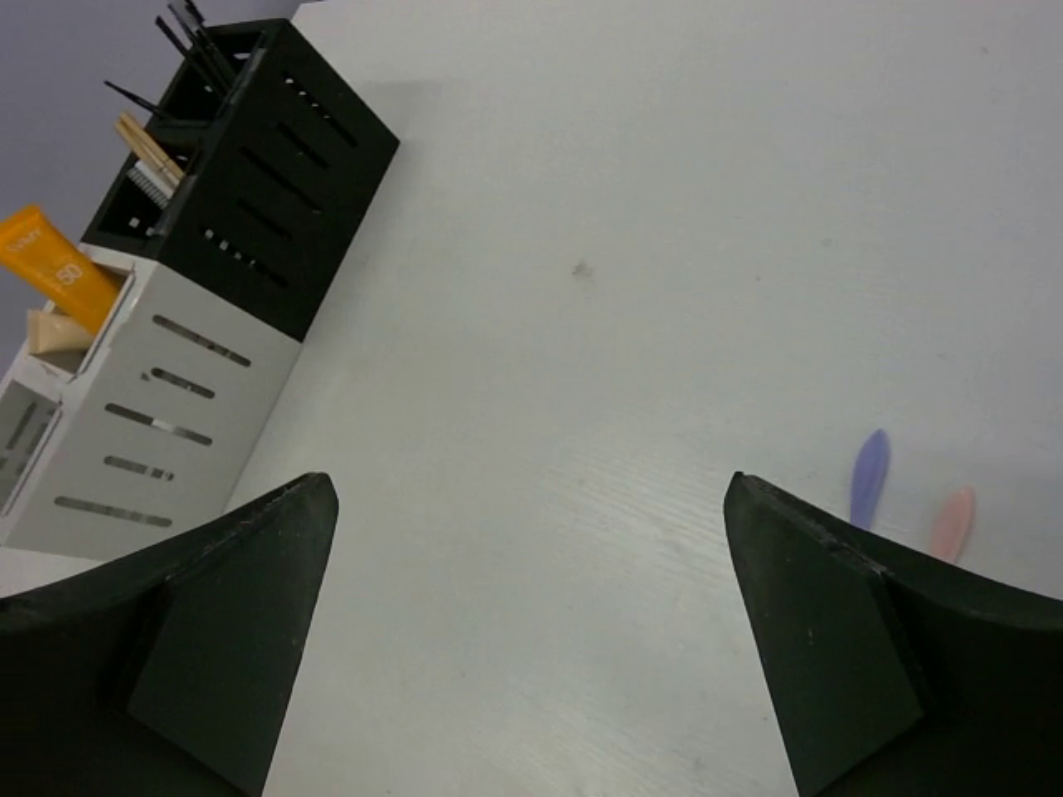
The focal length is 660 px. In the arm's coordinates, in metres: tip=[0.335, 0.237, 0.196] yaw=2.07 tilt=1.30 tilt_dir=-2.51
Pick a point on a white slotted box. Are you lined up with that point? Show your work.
White slotted box: at (127, 444)
Spot straight below the gripper: (713, 589)
Error right in the image ≈ -0.340 m
Error up in the image ≈ 0.100 m
Image right, in the arm's axes = (cos(yaw), sin(yaw)) = (cos(2.07), sin(2.07)) = (-0.479, 0.878)
Image up, in the arm's axes = (-sin(yaw), cos(yaw)) = (-0.878, -0.479)
Move = error right × image right + error up × image up = -0.340 × (-0.479, 0.878) + 0.100 × (-0.878, -0.479) = (0.075, -0.346) m
Target = tip + move = (0.335, 0.237) + (0.075, -0.346) = (0.410, -0.109) m
Length of the move = √(0.075² + (-0.346)²) = 0.354 m
Lined up (within 0.02 m)? 0.354 ≥ 0.02, so no
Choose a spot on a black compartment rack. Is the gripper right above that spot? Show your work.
Black compartment rack: at (286, 156)
Spot straight below the gripper: (713, 589)
Error right in the image ≈ -0.244 m
Error up in the image ≈ 0.300 m
Image right, in the arm's axes = (cos(yaw), sin(yaw)) = (cos(2.07), sin(2.07)) = (-0.479, 0.878)
Image up, in the arm's axes = (-sin(yaw), cos(yaw)) = (-0.878, -0.479)
Move = error right × image right + error up × image up = -0.244 × (-0.479, 0.878) + 0.300 × (-0.878, -0.479) = (-0.147, -0.358) m
Target = tip + move = (0.335, 0.237) + (-0.147, -0.358) = (0.188, -0.121) m
Length of the move = √((-0.147)² + (-0.358)²) = 0.387 m
Lined up (within 0.02 m)? 0.387 ≥ 0.02, so no
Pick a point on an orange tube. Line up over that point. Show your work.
Orange tube: at (35, 249)
Spot straight below the gripper: (713, 589)
Error right in the image ≈ -0.372 m
Error up in the image ≈ 0.214 m
Image right, in the arm's axes = (cos(yaw), sin(yaw)) = (cos(2.07), sin(2.07)) = (-0.479, 0.878)
Image up, in the arm's axes = (-sin(yaw), cos(yaw)) = (-0.878, -0.479)
Move = error right × image right + error up × image up = -0.372 × (-0.479, 0.878) + 0.214 × (-0.878, -0.479) = (-0.010, -0.429) m
Target = tip + move = (0.335, 0.237) + (-0.010, -0.429) = (0.325, -0.192) m
Length of the move = √((-0.010)² + (-0.429)²) = 0.429 m
Lined up to begin with (within 0.02 m)? 0.429 ≥ 0.02, so no
